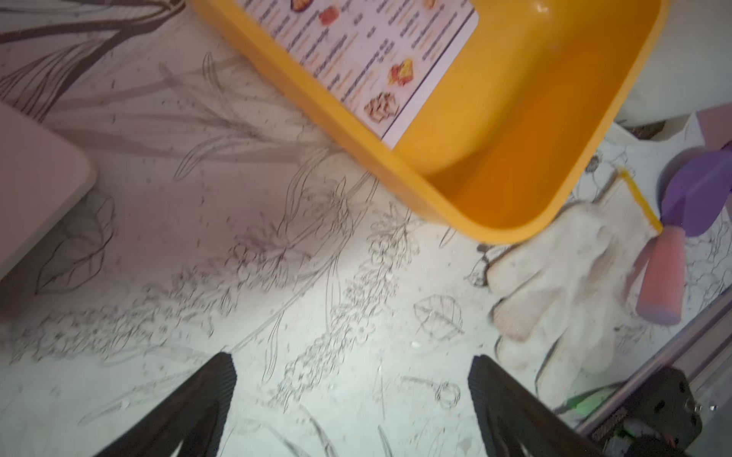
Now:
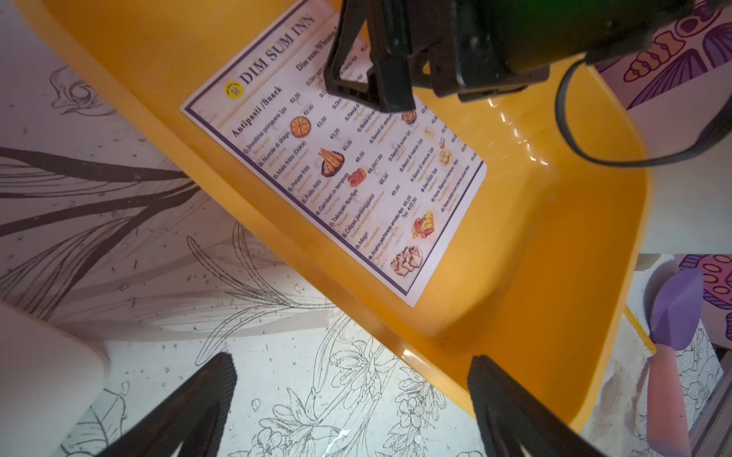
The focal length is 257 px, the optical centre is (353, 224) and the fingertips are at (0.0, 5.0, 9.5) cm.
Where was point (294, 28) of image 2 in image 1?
out of view
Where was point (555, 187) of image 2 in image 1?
[557, 40]
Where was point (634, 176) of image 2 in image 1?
[646, 12]
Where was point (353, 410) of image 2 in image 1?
[324, 241]
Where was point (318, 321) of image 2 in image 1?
[290, 157]
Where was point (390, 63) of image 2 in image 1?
out of view
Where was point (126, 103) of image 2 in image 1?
out of view
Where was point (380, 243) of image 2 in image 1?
[353, 86]
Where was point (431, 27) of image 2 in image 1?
out of view
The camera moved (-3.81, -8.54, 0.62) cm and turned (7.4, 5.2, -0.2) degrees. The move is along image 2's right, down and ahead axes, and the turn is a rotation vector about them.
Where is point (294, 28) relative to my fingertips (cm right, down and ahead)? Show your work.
In image 1: out of view, so can't triangulate
Depth ≈ 19.6 cm
Right of the camera ≈ -4.5 cm
Down from the camera ≈ -14.0 cm
Offset = (right, down, depth) − fingertips = (-4.5, -14.0, 19.6) − (0.0, 5.0, 9.5) = (-4.5, -19.0, 10.1) cm
Would the fingertips close on that exact spot? no
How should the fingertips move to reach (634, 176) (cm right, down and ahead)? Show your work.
In image 1: (646, 12)
Lens distortion: small
Without the rotation = (646, 12) rotated by (-7.4, -5.2, 0.2) degrees = (577, 78)
Parallax in y = 78 − 176 = -98 px
Pixels from centre = 78 − 224 = -146 px
Depth = (focal length × move down − pixels from centre × move ahead) / parallax = (257 × (-8.54) − (-146) × 0.62) / (-98) = (-2194.78 − (-90.52)) / (-98) = -2104.26 / (-98) = 21.5 cm
Right of the camera ≈ 23.6 cm
Down from the camera ≈ -3.7 cm
Offset = (right, down, depth) − fingertips = (23.6, -3.7, 21.5) − (0.0, 5.0, 9.5) = (23.6, -8.7, 12.0) cm
Would the fingertips close on that exact spot? no
